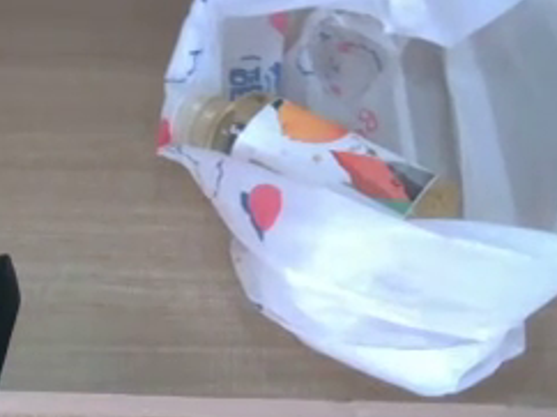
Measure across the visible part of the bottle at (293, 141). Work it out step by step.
Physical size ≈ 18.0 cm
Edges: (182, 106), (454, 192)
Apparent size = √((454 - 182)² + (192 - 106)²) = 285 px
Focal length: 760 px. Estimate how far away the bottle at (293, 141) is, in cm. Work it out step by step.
Depth = focal length · physical size / apparent size = 760 · 18.0 / 285 = 48.0 cm
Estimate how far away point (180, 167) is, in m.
0.50
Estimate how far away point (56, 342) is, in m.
0.43
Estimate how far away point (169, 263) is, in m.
0.46
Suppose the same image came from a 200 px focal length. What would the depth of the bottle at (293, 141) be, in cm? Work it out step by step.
Depth = focal length · physical size / apparent size = 200 · 18.0 / 285 = 12.6 cm
